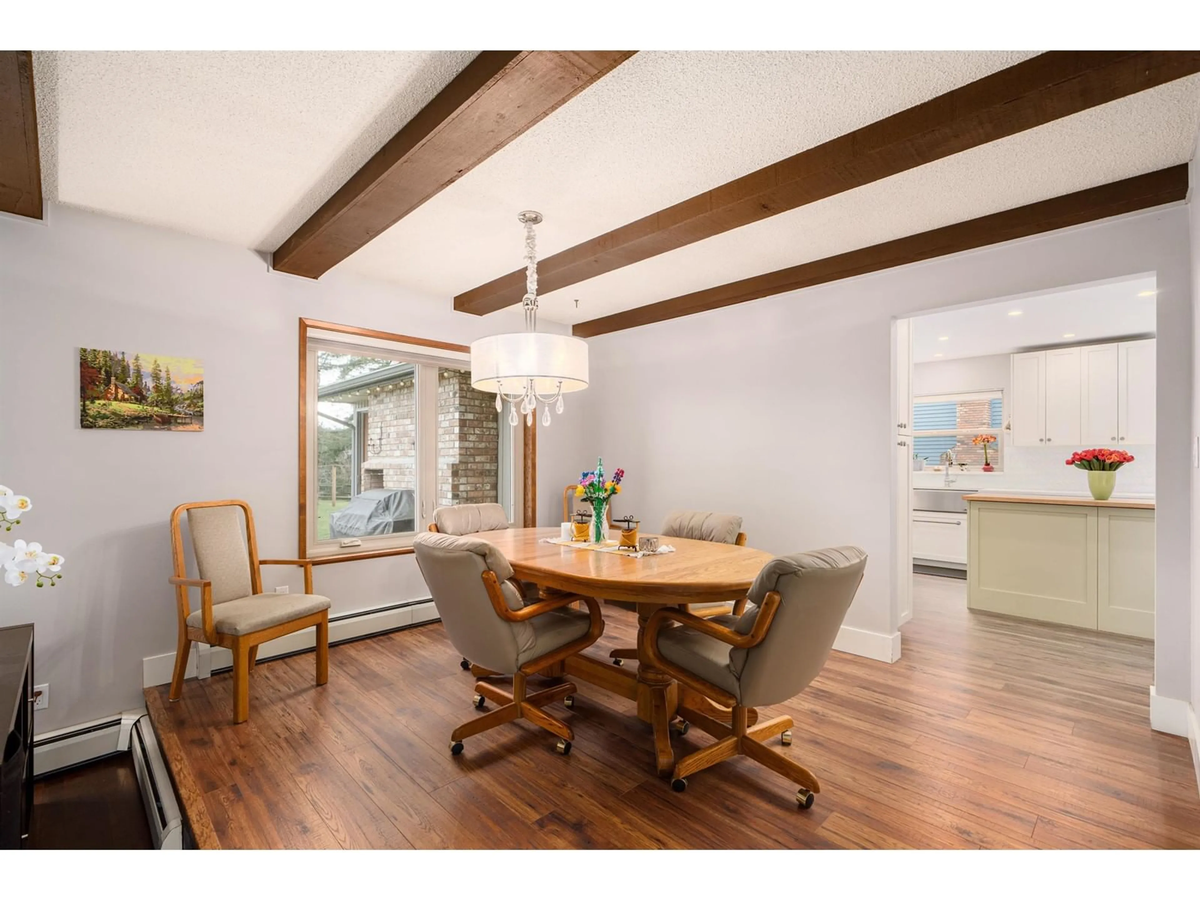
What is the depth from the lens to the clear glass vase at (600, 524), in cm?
314.1
